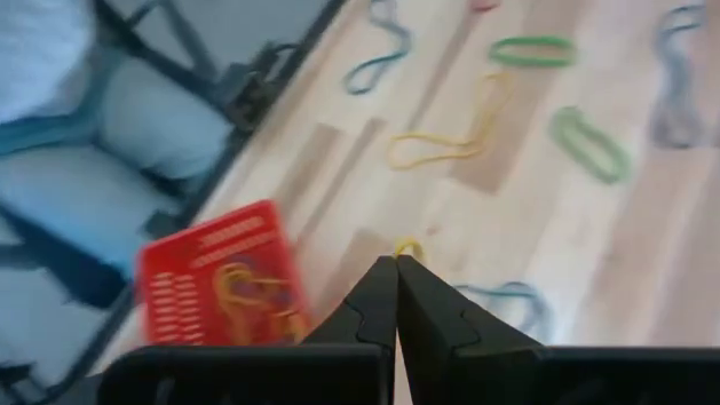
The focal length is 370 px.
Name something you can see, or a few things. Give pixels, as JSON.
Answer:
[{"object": "thin yellow band", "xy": [406, 246]}]

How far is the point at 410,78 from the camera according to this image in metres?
0.366

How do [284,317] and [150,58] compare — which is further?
[150,58]

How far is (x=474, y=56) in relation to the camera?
1.190 ft

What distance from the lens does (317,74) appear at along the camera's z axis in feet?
1.263

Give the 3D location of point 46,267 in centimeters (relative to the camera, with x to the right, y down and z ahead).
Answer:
(-57.7, 11.9, 67.4)

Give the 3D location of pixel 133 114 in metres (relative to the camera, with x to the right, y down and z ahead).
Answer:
(-0.415, -0.160, 0.676)

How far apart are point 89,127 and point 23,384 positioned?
440 millimetres

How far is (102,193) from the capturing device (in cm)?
63.4

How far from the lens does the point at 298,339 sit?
0.952 ft

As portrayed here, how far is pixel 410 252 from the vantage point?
30.7cm

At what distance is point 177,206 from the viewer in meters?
0.359

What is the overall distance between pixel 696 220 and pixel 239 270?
36.3 centimetres

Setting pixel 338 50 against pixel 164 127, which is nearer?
pixel 338 50

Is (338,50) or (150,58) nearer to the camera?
(338,50)

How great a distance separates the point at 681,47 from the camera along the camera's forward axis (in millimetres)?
332

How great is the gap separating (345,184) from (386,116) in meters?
0.079

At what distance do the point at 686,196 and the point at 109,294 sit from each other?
79.0cm
